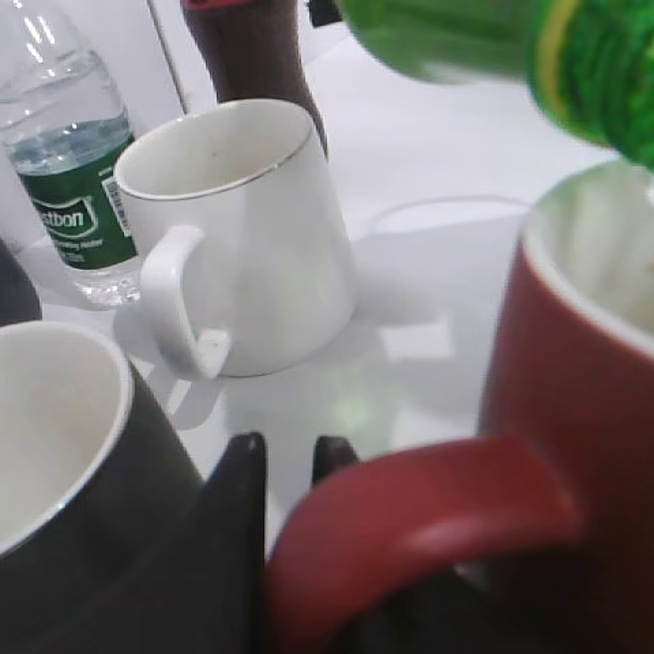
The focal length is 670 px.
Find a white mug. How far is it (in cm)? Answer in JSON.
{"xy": [239, 230], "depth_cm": 23.9}
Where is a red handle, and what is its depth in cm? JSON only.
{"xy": [409, 510], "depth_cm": 7.0}
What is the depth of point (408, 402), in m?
0.25
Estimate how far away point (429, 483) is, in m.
0.07
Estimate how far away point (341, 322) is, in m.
0.28
